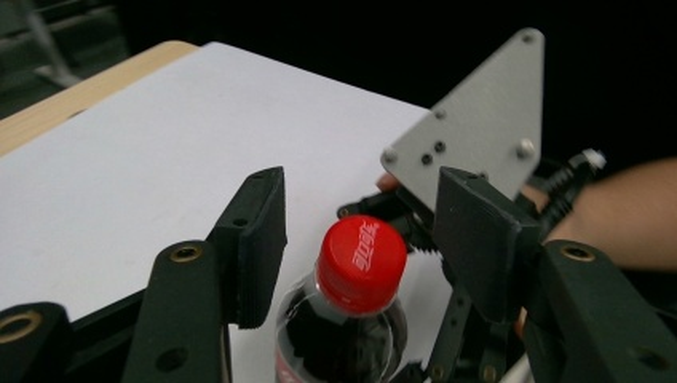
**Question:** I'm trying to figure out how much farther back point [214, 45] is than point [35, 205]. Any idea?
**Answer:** 25.3 cm more distance.

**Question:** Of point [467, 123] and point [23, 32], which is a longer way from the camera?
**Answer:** Point [23, 32] is the more distant one.

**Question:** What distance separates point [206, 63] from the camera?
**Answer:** I'd estimate 54.8 cm.

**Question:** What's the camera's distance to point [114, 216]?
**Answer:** 34.0 cm from the camera.

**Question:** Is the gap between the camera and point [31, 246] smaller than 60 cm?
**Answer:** yes

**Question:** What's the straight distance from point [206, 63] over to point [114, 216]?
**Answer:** Looks like 31.0 cm.

